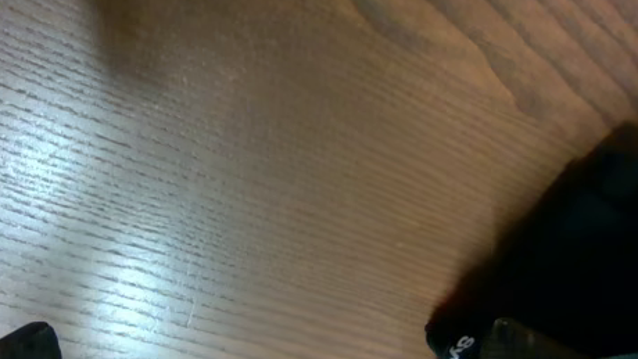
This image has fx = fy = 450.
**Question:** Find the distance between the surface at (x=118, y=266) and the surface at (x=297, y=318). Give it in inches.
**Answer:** 3.7 in

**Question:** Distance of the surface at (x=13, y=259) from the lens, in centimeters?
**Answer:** About 17.0 cm from the camera.

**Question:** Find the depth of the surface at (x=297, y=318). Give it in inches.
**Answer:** 9.1 in or so.

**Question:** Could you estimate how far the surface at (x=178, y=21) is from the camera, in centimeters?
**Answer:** The depth is 15.5 cm.

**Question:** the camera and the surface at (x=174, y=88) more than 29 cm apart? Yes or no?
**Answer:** No

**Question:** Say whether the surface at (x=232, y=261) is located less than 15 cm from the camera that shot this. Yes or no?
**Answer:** No

